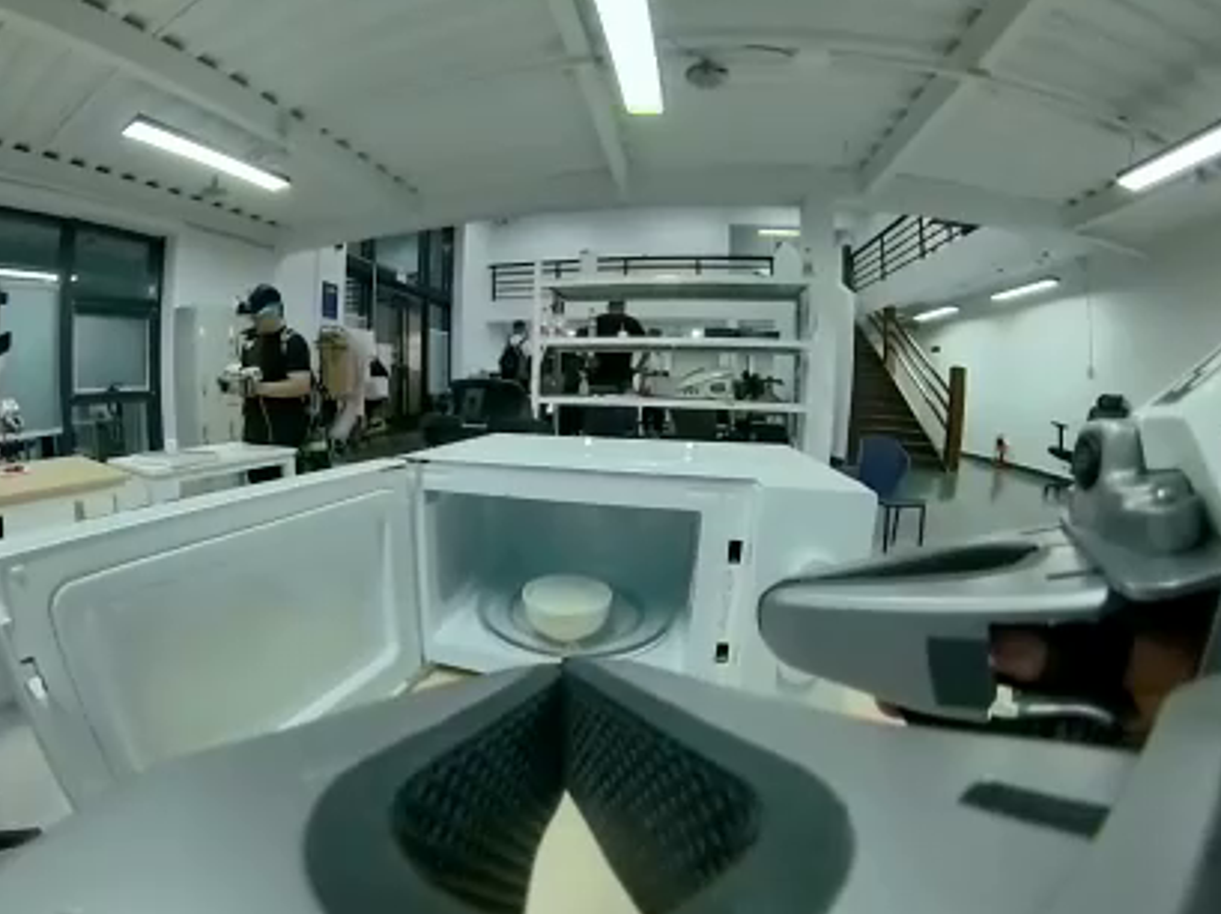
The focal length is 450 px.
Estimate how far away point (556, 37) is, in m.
1.847
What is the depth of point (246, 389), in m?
2.186
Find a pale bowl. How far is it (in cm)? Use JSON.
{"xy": [568, 610], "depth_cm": 46.3}
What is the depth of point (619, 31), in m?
1.439
